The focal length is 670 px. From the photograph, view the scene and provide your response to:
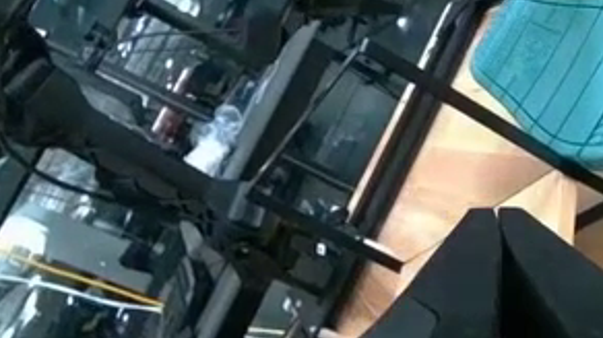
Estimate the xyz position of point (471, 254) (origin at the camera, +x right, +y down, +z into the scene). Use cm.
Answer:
(2.2, 1.1, 8.3)

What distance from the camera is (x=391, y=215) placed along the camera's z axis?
76.7cm

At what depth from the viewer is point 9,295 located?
388.9 centimetres

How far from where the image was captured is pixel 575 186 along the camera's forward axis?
362 millimetres

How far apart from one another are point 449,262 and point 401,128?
2.450ft

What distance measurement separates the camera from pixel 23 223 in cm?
385.3

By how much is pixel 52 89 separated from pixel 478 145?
16.20 inches

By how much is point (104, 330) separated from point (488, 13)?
11.900ft

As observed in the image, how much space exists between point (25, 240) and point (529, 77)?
12.434 ft

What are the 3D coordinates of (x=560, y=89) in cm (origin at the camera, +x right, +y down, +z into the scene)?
(16.2, -4.9, 39.6)

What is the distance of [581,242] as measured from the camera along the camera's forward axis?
39.1 cm

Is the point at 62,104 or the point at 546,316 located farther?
the point at 62,104

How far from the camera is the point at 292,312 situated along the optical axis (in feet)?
3.356

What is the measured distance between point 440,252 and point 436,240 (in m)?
0.541

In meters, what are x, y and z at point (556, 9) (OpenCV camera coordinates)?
(0.174, -0.110, 0.429)

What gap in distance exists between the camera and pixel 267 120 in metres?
1.192

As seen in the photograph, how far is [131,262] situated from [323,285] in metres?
3.354

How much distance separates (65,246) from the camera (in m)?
3.920

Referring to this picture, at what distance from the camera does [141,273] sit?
3992 mm
